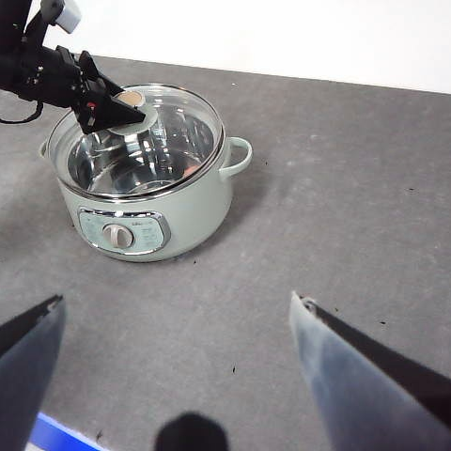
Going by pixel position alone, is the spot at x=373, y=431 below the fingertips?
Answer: Yes.
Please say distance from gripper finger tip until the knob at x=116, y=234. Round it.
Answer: Estimated at 40 centimetres.
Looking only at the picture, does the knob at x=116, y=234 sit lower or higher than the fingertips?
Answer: In the picture, the knob at x=116, y=234 appears higher than the fingertips.
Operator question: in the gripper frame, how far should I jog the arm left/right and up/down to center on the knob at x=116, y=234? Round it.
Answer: Move 9 centimetres to the left and 13 centimetres down.
